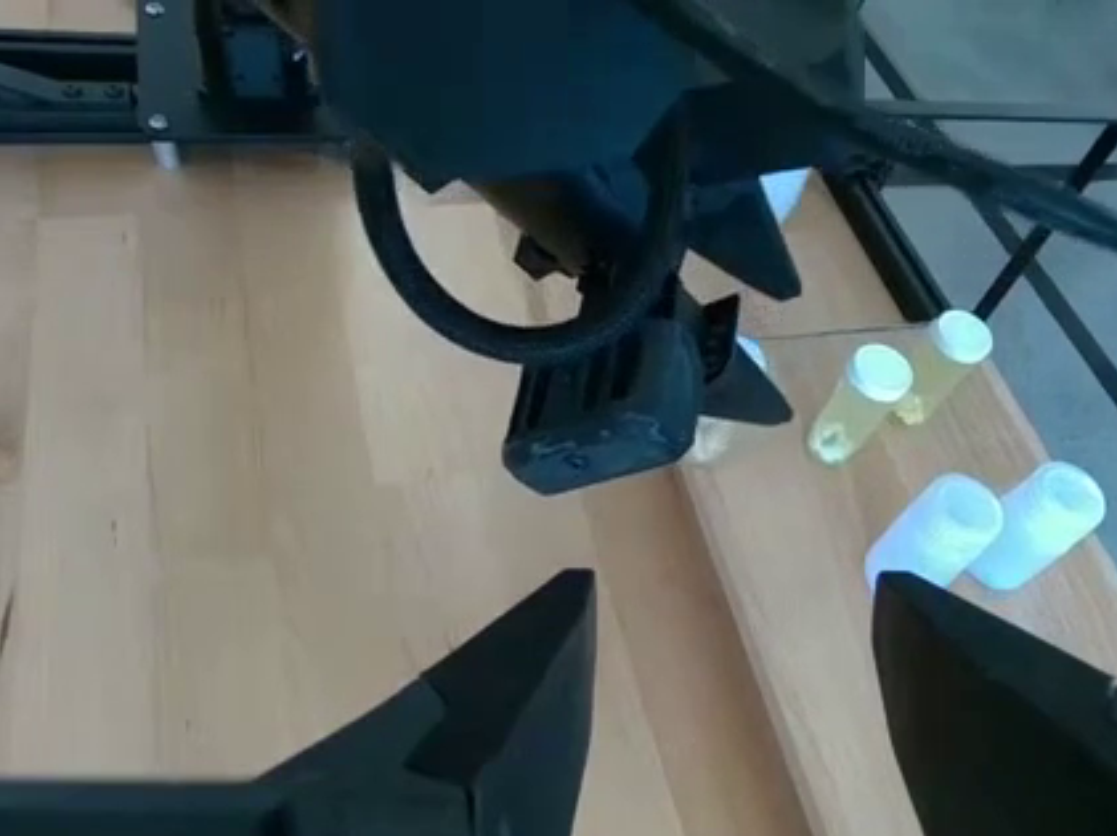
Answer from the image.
Prompt: Looking from the camera, should the label 'the white bottle at x=1057, y=505 is on the right of the white ribbed cap at x=879, y=370' be rejected?
Response: no

Prompt: Scanning the image column by column from left to right, which do you reach first, the white bottle at x=1057, y=505 or the white ribbed cap at x=879, y=370?
Response: the white ribbed cap

